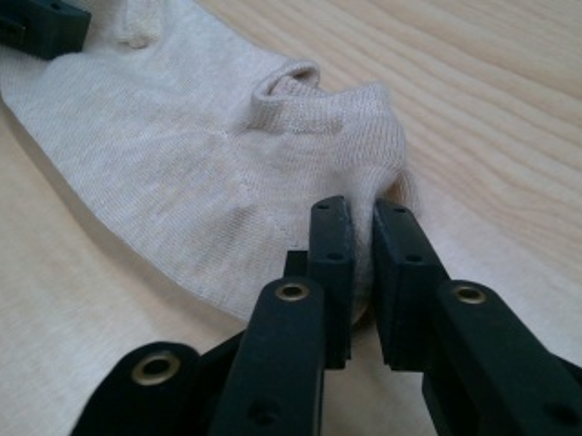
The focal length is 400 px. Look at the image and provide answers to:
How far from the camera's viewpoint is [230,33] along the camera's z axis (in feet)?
0.520

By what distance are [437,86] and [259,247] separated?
0.342 ft

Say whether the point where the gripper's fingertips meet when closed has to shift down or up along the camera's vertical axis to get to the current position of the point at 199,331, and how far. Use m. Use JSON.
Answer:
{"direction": "down", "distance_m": 0.020}

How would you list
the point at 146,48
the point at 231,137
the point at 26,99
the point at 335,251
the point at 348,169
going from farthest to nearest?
the point at 146,48 > the point at 26,99 > the point at 231,137 > the point at 348,169 > the point at 335,251

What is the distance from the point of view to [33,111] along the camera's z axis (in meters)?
0.139

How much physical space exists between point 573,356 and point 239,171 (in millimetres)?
103

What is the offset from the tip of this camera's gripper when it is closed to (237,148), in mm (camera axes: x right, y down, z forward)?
(-34, -27, 7)

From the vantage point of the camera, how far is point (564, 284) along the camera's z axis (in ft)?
0.354

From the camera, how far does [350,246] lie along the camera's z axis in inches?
3.16

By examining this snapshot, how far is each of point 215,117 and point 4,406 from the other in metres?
0.096

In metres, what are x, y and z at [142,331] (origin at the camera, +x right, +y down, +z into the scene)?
(-0.041, 0.032, 0.114)

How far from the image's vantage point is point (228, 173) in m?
0.110

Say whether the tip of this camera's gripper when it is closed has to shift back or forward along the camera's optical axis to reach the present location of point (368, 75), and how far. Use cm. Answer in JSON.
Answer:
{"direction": "forward", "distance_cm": 4.7}

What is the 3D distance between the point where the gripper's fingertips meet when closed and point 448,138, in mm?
59

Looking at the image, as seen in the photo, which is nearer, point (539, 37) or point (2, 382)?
point (2, 382)

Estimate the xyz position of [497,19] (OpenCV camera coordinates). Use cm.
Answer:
(9.3, -9.0, 17.0)

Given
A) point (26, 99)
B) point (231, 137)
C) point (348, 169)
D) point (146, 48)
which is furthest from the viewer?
point (146, 48)

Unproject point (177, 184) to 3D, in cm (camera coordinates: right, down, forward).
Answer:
(-3.1, -0.9, 11.1)

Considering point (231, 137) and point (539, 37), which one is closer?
point (231, 137)

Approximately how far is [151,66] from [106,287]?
86 mm

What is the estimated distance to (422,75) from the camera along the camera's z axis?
0.156m

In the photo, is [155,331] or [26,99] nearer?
[155,331]

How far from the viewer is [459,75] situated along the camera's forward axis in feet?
0.506

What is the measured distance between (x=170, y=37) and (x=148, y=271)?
104 mm

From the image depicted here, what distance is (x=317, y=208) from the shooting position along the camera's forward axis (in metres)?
0.093

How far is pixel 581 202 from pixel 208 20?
15.6cm

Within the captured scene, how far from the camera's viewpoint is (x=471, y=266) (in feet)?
0.372
